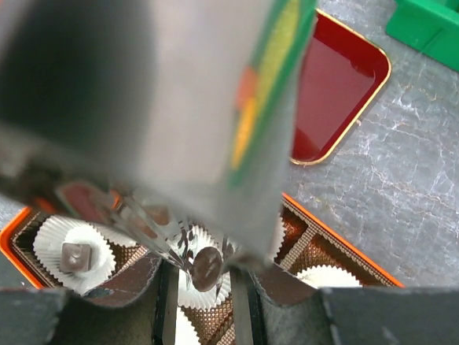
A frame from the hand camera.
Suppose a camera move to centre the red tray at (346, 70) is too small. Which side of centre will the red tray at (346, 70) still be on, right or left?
Right
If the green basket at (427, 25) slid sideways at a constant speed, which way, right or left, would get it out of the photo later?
Left
